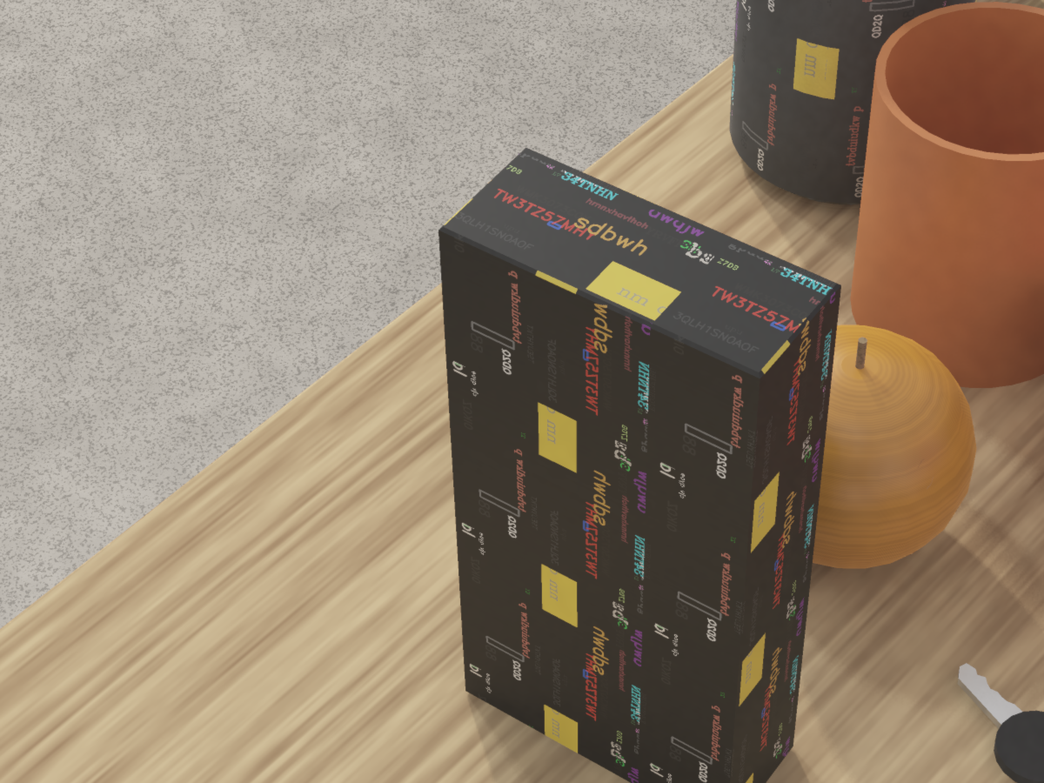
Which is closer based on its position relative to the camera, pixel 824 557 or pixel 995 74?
pixel 824 557

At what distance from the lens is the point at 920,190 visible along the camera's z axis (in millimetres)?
717

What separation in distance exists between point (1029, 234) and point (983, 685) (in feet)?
0.449

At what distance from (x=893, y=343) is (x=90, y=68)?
1.733 m

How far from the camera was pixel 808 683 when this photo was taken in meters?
0.683

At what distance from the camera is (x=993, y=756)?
0.665 metres

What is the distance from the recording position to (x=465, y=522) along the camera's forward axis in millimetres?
628

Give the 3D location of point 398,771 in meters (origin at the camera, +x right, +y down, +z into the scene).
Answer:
(-0.034, 0.105, 0.665)

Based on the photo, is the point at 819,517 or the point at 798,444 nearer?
the point at 798,444

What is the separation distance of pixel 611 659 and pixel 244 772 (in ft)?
0.370

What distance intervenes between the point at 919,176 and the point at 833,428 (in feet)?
0.303

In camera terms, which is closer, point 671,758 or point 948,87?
point 671,758

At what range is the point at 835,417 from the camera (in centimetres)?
66.9

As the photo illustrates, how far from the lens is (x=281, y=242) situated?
213.6cm

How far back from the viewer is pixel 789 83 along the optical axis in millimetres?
790

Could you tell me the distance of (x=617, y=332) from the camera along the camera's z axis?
0.541m

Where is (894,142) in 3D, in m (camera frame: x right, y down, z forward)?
(0.111, -0.074, 0.716)

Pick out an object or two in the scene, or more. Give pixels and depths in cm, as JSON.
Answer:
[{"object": "box", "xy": [632, 472], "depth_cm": 57.0}]
